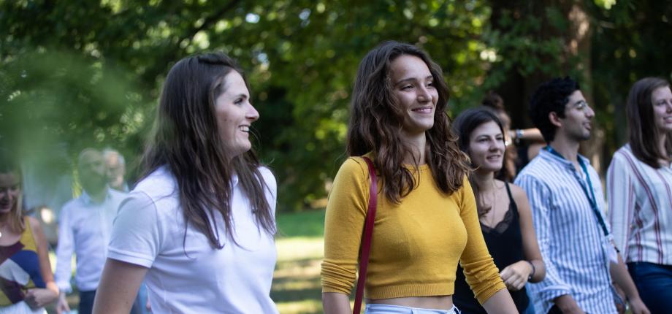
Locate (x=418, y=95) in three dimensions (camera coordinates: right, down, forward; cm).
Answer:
(33, -24, 306)

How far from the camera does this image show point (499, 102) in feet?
21.7

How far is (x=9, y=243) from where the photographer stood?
4.32 meters

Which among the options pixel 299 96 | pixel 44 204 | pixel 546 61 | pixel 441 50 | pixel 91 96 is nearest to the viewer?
pixel 91 96

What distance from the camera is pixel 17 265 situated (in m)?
4.34

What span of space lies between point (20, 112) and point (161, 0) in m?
7.91

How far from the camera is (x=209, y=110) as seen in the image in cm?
260

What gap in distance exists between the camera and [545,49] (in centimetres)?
854

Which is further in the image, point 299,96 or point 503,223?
point 299,96

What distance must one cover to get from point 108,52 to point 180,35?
8.26 ft

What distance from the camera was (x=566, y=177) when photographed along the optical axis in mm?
4504

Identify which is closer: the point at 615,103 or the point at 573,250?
the point at 573,250

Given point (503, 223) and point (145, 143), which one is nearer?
point (145, 143)

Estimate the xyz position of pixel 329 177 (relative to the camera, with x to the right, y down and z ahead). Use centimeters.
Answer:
(-13, 40, 1473)

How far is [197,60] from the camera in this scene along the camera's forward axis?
2.68 m

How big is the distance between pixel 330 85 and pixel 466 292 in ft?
30.7

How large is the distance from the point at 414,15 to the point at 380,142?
7.52 metres

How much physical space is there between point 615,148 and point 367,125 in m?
19.5

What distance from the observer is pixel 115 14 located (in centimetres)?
885

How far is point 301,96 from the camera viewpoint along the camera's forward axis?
43.4ft

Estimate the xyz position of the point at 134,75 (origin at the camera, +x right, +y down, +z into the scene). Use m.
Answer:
(-0.74, -0.30, 2.84)

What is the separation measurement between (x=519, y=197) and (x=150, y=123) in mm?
2350

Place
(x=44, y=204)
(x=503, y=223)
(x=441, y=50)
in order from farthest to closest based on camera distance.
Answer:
(x=441, y=50) > (x=503, y=223) > (x=44, y=204)
